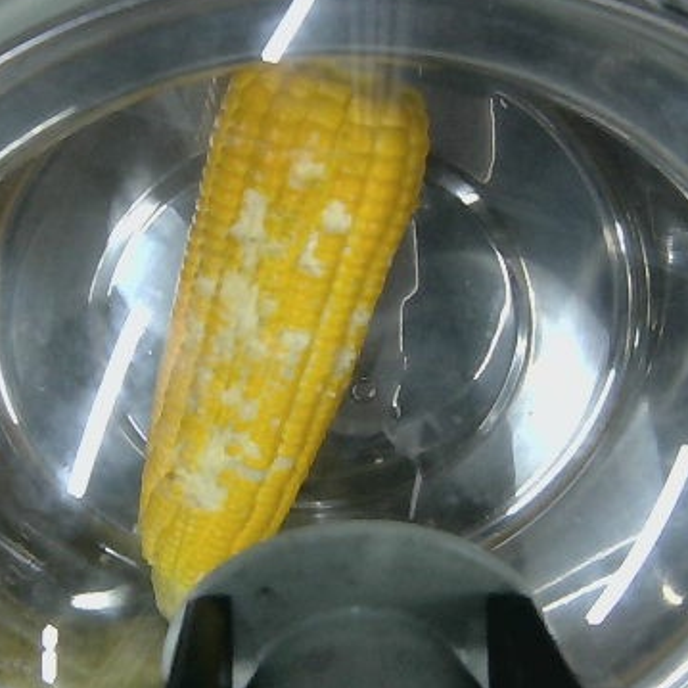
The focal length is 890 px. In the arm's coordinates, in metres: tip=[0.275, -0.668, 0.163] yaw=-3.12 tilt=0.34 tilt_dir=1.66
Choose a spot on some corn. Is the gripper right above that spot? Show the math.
Corn: pixel (317, 152)
Going straight down, the gripper lands at: (332, 427)
Offset right in the picture ≈ -0.004 m
Offset up in the picture ≈ 0.075 m
Picture right, in the arm's axes = (cos(yaw), sin(yaw)) = (cos(-3.12), sin(-3.12)) = (-1.000, -0.022)
Picture up, in the arm's axes = (-sin(yaw), cos(yaw)) = (0.022, -1.000)
Move = offset right × picture right + offset up × picture up = -0.004 × (-1.000, -0.022) + 0.075 × (0.022, -1.000) = (0.006, -0.075) m
Target = tip + move = (0.275, -0.668) + (0.006, -0.075) = (0.281, -0.743) m
Distance to move = √(0.006² + (-0.075)²) = 0.075 m
Lined up (within 0.02 m)? 0.075 ≥ 0.02, so no
